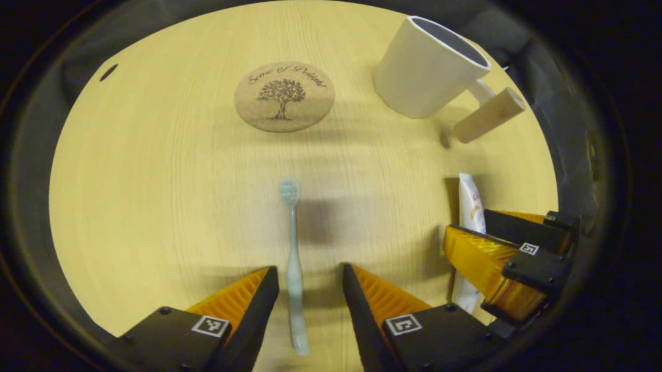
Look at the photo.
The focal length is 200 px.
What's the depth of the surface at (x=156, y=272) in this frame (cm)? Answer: About 12.6 cm
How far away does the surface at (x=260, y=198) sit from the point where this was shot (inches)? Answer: About 6.2 in
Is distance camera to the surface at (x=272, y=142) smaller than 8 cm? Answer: Nope
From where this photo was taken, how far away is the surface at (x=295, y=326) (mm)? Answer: About 132 mm
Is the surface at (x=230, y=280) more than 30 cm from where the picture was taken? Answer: Nope
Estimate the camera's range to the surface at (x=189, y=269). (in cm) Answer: About 13.5 cm
